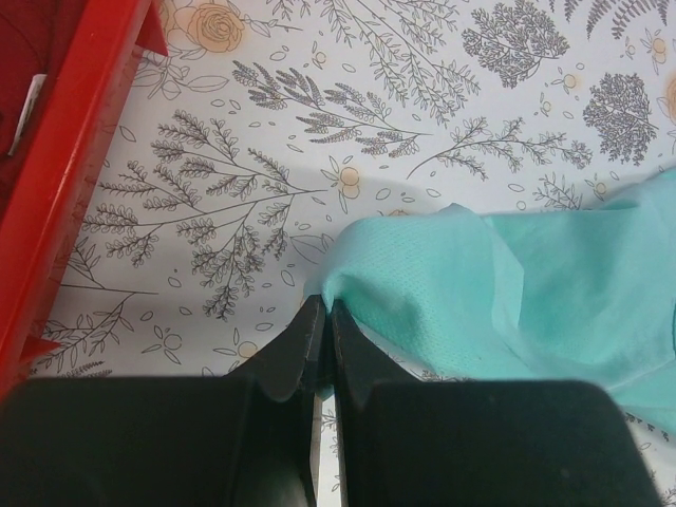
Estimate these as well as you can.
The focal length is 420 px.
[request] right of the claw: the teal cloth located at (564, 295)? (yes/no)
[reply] yes
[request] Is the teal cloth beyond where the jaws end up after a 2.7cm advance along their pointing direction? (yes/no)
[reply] yes
